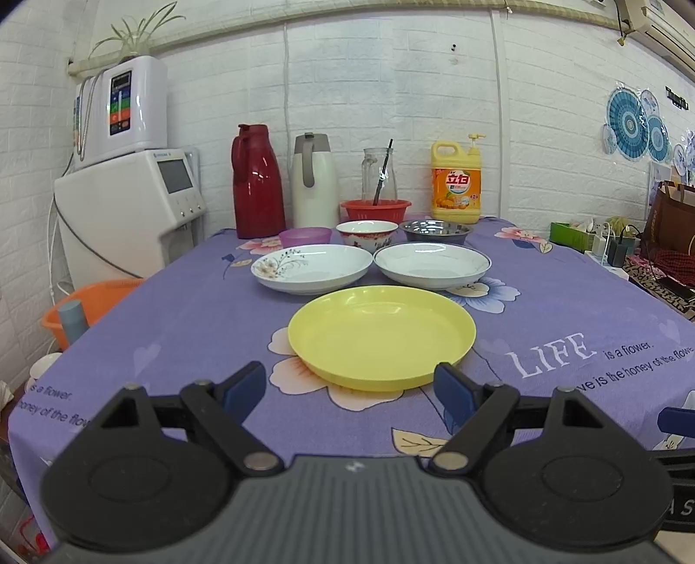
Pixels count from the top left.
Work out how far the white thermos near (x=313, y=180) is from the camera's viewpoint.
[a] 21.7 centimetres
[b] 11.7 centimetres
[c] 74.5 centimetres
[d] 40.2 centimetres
[c]
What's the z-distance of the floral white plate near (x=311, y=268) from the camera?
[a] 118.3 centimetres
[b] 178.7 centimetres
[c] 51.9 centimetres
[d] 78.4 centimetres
[c]
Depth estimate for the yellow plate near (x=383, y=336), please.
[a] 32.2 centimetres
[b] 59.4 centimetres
[a]
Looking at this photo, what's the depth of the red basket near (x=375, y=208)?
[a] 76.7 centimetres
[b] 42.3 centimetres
[a]
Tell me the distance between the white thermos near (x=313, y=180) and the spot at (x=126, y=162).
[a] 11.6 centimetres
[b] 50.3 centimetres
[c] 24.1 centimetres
[b]
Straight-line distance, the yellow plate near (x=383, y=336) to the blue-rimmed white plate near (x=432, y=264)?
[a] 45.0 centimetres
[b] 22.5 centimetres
[b]
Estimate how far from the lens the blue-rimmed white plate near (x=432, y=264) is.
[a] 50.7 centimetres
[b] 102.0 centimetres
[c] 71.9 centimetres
[a]
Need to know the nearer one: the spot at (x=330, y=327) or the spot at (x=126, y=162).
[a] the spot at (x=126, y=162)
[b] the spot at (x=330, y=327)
[b]
